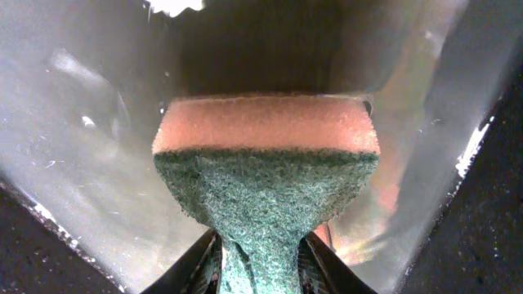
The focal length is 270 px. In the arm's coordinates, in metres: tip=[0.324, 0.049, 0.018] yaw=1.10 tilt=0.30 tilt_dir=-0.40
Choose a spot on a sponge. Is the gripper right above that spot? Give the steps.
Sponge: pixel (265, 158)
Spot straight below the gripper: (258, 243)
Error right in the image ≈ 0.002 m
Error up in the image ≈ 0.047 m
Image right, in the arm's axes = (cos(yaw), sin(yaw)) = (cos(1.10), sin(1.10)) = (0.454, 0.891)
Image up, in the arm's axes = (-sin(yaw), cos(yaw)) = (-0.891, 0.454)
Move = error right × image right + error up × image up = 0.002 × (0.454, 0.891) + 0.047 × (-0.891, 0.454) = (-0.041, 0.023) m
New position = tip + move = (0.324, 0.049) + (-0.041, 0.023) = (0.283, 0.072) m
Distance to move = √((-0.041)² + 0.023²) = 0.047 m
Lined up (within 0.02 m)? 0.047 ≥ 0.02, so no
